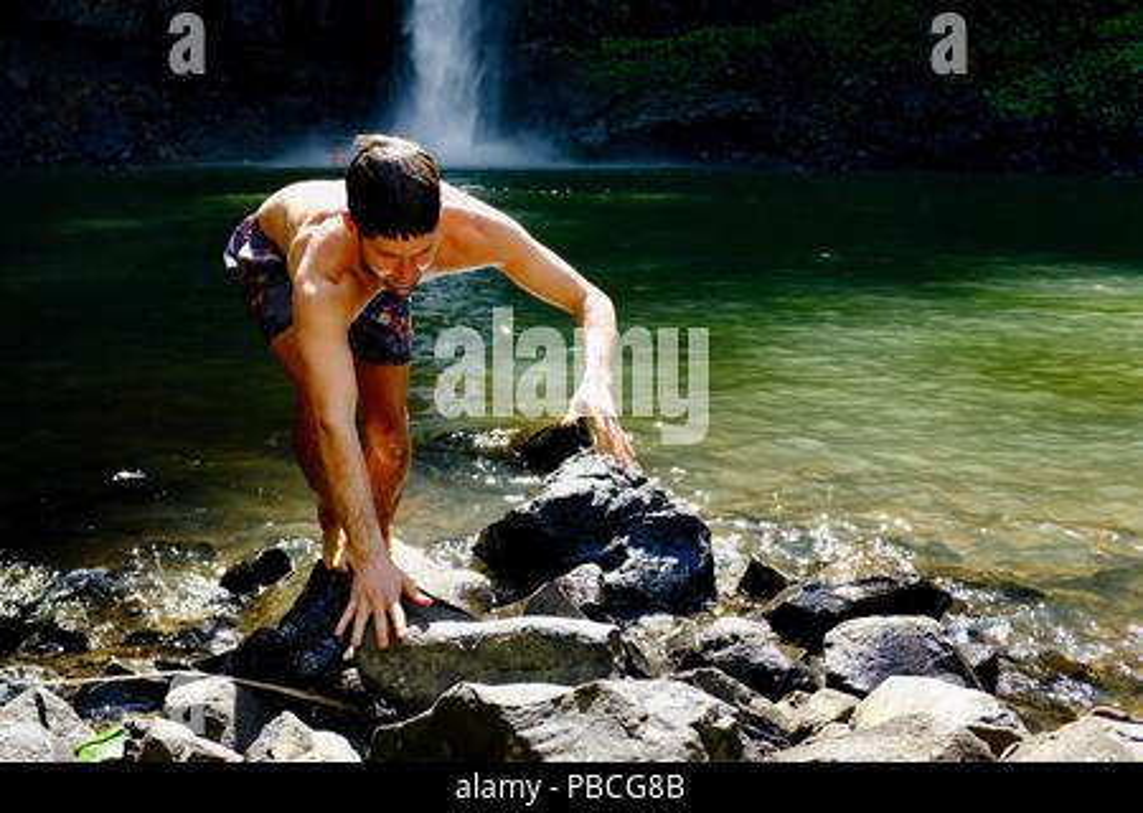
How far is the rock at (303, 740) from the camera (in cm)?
382.3
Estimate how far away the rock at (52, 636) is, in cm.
569.5
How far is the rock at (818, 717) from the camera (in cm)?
478.5
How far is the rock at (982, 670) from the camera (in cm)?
538.3
